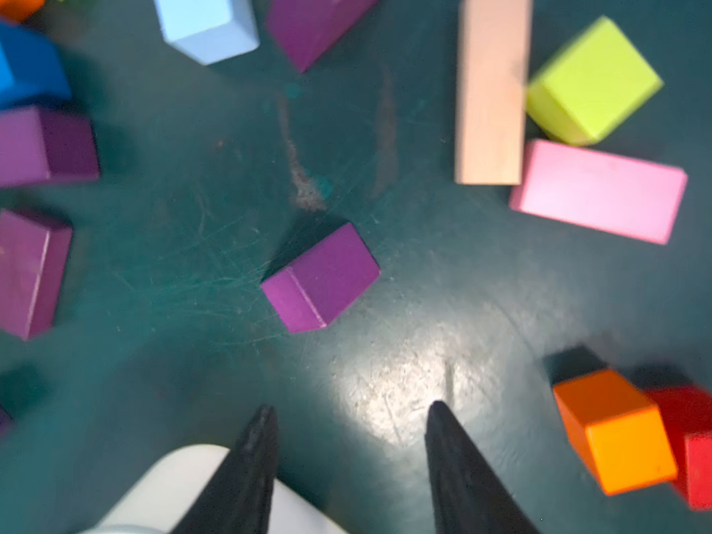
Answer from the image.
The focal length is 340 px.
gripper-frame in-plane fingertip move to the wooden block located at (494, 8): 6.0 cm right; 10.3 cm up
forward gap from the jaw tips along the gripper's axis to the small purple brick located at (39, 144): 9.0 cm
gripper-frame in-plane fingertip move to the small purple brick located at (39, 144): 13.8 cm left; 5.4 cm up
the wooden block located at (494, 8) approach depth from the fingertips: 10.1 cm
